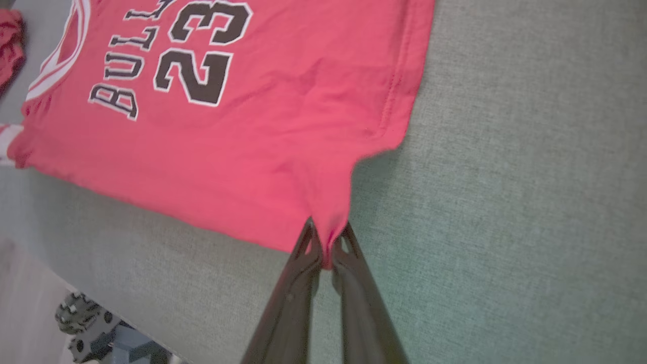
Give me the range from the camera to the point at (192, 90). Report lengths in centimeters.
19.6 cm
Of the two, the point at (151, 281) and the point at (195, 200), which is closest to the camera?
the point at (195, 200)
Where along the depth axis is the point at (525, 33), counting from the camera, in centimeters?
14.5 cm
Estimate how far from the lens the point at (194, 229) is. Report lengths in centimeters.
19.2 cm
Next: the point at (93, 26) or the point at (109, 120), which is closer to the camera?
the point at (109, 120)
Distance from the point at (93, 26) to the point at (194, 229), in centimeters?
26.8 cm
How far from the point at (151, 281) is the point at (192, 90), in centimeters?
16.2 cm
Kindly provide the distance between the point at (109, 120) and the point at (525, 33). Report lengths in centimeters.
32.8 cm
